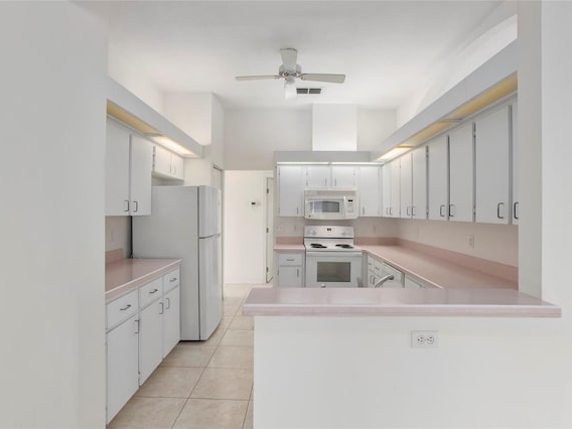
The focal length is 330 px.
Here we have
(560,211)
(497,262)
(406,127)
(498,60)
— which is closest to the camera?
(560,211)

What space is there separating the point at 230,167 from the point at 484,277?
379 centimetres

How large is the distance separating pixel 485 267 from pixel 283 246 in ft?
9.21

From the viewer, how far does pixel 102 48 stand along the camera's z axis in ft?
6.30

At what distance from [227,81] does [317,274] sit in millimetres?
2778

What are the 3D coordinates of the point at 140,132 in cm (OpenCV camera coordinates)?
(-141, -80, 321)

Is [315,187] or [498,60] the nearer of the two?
[498,60]

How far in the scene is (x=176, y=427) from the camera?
2.21m

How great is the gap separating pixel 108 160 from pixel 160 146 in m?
1.12

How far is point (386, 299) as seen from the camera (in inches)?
57.9

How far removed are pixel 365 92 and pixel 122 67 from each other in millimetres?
2865

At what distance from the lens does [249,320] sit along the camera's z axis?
14.2 ft

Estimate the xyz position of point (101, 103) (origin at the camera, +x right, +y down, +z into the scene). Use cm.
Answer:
(-107, -64, 191)

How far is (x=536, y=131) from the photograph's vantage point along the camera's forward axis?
1452 millimetres

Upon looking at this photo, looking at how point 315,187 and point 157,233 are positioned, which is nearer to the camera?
point 157,233

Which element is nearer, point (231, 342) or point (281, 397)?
point (281, 397)

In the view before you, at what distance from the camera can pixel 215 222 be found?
4.03m

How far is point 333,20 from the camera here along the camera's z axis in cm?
269

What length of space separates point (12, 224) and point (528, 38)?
94.0 inches

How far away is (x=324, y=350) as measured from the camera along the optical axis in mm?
1450

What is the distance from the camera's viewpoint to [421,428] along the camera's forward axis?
4.71 feet

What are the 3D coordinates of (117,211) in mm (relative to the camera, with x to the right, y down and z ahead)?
(-1428, -21, 2804)

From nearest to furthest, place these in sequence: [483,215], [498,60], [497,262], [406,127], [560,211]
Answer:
[560,211], [498,60], [483,215], [497,262], [406,127]
